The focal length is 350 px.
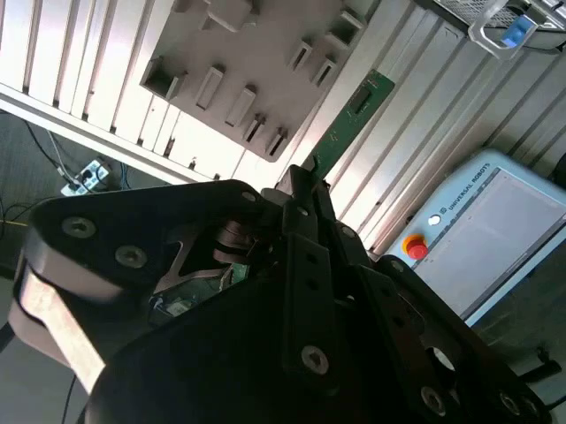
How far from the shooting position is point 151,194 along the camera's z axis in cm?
9.5

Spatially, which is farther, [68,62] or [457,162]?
[457,162]

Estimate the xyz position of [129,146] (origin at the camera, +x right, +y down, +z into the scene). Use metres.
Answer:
(-0.218, -0.090, 0.500)

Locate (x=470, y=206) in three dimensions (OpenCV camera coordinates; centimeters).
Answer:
(27.2, -0.4, 50.2)

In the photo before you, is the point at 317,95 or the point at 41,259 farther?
the point at 317,95

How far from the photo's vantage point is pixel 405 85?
454 millimetres

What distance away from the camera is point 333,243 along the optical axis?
0.12 metres

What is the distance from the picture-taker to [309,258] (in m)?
0.10

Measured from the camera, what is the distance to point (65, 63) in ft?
1.46

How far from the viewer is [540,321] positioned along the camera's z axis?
1803 millimetres

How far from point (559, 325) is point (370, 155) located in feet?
6.54

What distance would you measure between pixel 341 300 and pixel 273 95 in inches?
15.62

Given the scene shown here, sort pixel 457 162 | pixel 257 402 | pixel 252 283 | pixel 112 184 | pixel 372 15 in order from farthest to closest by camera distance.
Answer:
1. pixel 112 184
2. pixel 457 162
3. pixel 372 15
4. pixel 252 283
5. pixel 257 402

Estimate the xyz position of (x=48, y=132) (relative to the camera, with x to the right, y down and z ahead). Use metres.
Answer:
(-0.894, -0.293, 1.328)

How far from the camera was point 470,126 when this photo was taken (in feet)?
1.57

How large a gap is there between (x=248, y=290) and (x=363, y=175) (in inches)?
17.96

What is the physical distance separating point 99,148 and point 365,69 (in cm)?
38.5

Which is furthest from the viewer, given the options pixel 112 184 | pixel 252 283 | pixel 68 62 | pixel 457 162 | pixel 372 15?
pixel 112 184

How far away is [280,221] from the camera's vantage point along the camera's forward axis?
0.12 m

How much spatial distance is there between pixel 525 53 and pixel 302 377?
20.80 inches

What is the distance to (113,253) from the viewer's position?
74 millimetres

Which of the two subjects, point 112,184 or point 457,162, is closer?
point 457,162

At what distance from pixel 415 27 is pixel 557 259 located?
168.7 centimetres
